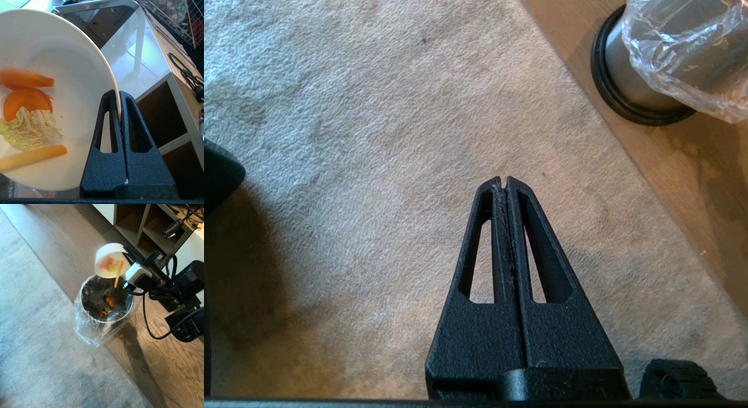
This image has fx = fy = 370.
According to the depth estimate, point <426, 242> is 0.643m from the camera.
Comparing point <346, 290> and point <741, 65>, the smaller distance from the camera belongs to point <741, 65>.
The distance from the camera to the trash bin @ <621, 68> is 0.613m.
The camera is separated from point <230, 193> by 0.621m.
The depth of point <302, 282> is 0.634m.
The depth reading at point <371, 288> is 0.636m.
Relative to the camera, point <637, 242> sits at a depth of 0.654m.
